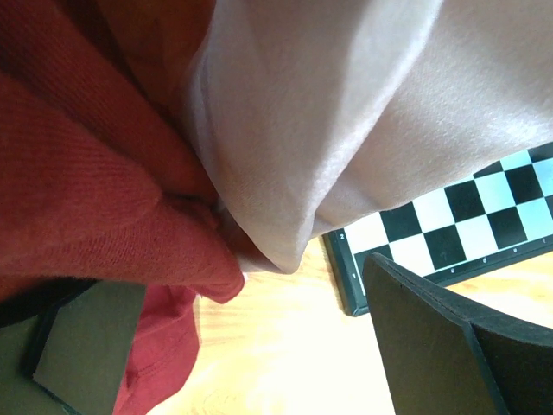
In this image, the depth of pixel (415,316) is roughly 0.10m.
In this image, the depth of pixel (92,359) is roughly 0.10m.
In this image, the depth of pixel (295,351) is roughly 0.29m.
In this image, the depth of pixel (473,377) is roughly 0.07m.
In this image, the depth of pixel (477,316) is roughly 0.08m.
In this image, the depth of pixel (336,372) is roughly 0.29m.
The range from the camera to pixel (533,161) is 0.35m.
